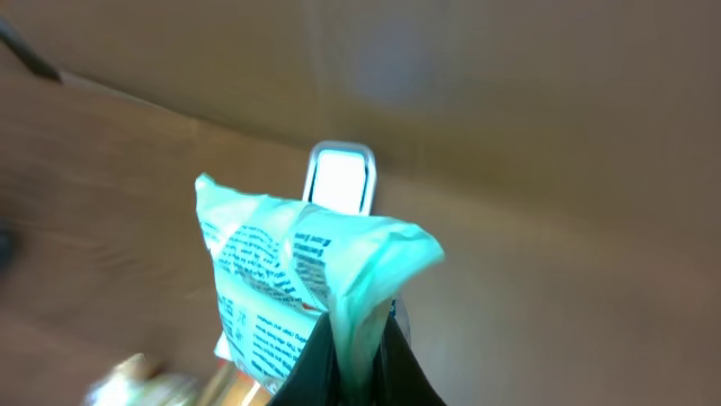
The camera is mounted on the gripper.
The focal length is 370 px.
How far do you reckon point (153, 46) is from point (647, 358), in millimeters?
773 mm
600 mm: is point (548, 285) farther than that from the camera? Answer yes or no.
No
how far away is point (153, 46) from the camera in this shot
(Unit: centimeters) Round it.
55 cm
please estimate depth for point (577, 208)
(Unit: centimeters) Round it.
50 cm
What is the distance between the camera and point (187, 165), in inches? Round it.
24 in
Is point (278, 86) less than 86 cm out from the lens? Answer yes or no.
Yes
